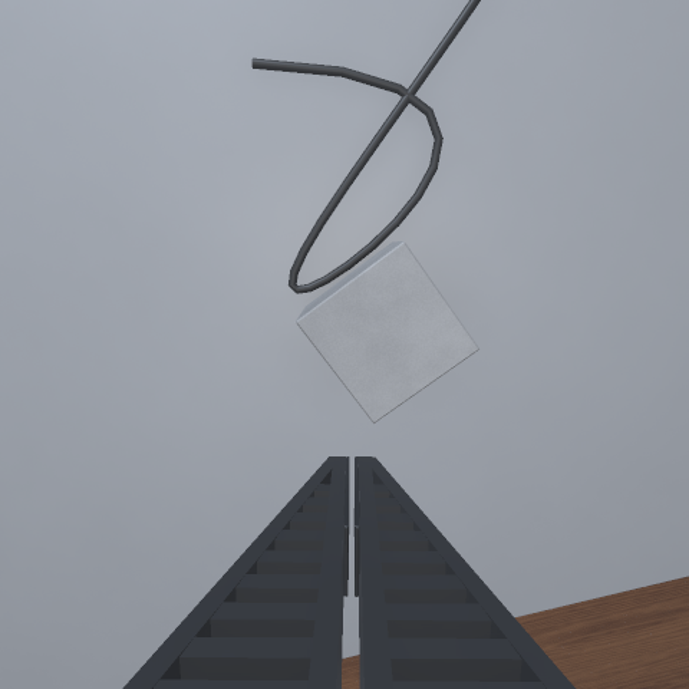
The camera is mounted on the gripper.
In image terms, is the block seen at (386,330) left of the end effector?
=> no
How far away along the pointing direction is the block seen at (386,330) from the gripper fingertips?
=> About 0.116 m along the axis.
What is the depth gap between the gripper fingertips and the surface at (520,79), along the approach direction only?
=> The surface at (520,79) is 0.175 m ahead.
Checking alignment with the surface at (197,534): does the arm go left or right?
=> Left, no doubt.
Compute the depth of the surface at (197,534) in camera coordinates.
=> Approximately 0.293 m.
